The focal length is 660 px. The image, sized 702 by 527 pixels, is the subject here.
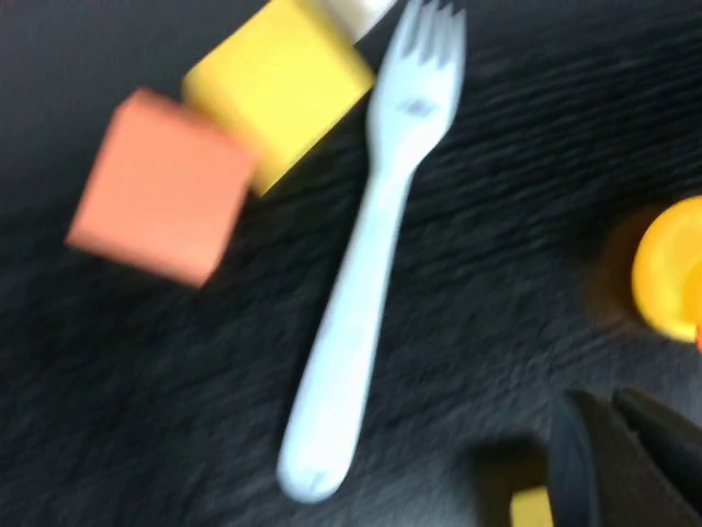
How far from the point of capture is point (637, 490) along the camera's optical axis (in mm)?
80

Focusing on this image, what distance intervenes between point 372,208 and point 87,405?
0.113 metres

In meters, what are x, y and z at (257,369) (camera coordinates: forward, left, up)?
(0.221, 0.030, -0.032)

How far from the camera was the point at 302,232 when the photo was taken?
228mm

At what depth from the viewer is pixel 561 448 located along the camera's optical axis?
108mm

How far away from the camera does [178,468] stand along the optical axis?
0.213 m

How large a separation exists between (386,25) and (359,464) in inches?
6.11

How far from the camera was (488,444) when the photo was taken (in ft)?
0.777

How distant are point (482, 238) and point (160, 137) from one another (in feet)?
0.393

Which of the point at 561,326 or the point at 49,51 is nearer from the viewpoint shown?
the point at 49,51

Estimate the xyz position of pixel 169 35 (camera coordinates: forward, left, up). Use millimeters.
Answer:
(223, 59, 79)

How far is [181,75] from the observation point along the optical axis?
222 mm

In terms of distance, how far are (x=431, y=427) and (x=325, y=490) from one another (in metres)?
0.043

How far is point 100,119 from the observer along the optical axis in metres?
0.216

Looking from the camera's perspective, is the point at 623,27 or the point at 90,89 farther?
the point at 623,27

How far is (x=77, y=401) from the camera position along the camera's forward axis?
209 mm

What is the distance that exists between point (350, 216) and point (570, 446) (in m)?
0.142

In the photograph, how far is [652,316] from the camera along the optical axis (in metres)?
0.244

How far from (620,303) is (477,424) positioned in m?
0.073

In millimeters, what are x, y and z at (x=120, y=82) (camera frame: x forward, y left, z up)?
(218, 74, 62)
